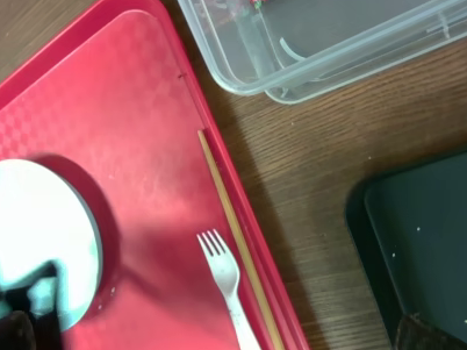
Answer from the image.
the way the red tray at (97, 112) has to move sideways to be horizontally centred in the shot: right.
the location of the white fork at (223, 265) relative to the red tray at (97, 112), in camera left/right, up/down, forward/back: 12cm to the right, 14cm down and 4cm back
